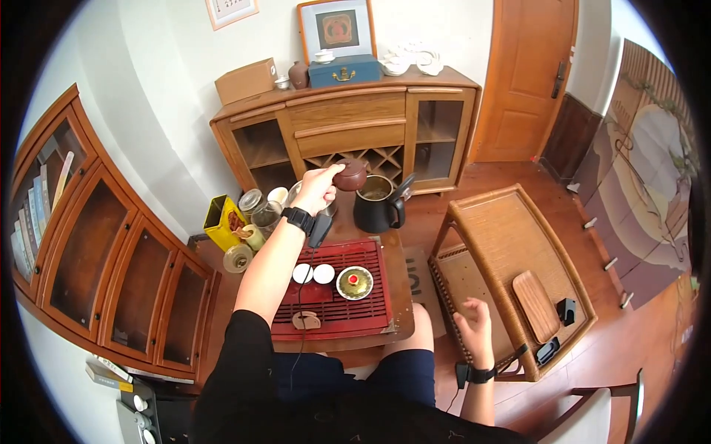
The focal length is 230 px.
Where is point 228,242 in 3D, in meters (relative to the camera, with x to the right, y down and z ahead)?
(-0.403, 0.054, 0.628)

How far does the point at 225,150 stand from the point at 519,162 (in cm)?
243.9

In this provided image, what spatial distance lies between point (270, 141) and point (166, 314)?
1225 millimetres

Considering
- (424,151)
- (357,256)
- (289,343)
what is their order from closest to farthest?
(289,343) < (357,256) < (424,151)

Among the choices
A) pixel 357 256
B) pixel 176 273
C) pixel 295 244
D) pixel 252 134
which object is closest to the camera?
pixel 295 244

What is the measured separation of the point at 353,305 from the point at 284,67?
1238 millimetres

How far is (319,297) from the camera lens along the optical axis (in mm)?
554

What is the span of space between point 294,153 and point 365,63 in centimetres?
60.2

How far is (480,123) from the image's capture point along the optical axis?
148.0 centimetres

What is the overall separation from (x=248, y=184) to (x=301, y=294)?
96.0 cm

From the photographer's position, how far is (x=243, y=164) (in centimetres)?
113.9

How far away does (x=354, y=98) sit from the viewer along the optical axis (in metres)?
0.97

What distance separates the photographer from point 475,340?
0.39m

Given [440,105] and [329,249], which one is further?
[440,105]

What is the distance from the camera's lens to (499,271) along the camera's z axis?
619 mm

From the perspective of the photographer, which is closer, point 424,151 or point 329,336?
point 329,336

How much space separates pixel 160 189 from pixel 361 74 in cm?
125.9

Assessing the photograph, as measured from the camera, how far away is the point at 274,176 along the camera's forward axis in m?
1.53

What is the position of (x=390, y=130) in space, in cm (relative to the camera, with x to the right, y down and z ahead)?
(17.4, -49.8, 111.5)

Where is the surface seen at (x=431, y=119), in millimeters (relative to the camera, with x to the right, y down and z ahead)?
(591, -847, 1616)

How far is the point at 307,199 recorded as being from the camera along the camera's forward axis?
460mm

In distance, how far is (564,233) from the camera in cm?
152.1

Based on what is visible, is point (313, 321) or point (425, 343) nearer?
point (313, 321)
